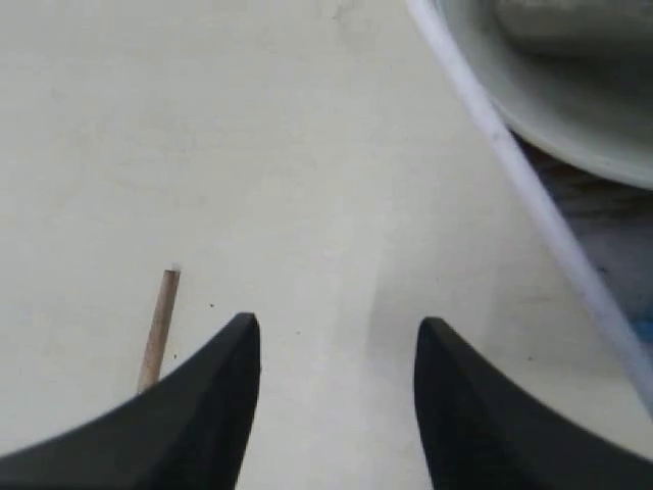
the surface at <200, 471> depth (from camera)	6.1 centimeters
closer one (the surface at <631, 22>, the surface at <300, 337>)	the surface at <631, 22>
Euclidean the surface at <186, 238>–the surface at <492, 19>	14.8 centimeters
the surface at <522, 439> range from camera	6.9 centimeters
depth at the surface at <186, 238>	21.7 centimeters
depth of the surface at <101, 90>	23.7 centimeters
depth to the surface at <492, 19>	12.3 centimeters
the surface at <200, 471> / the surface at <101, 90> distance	21.8 centimeters
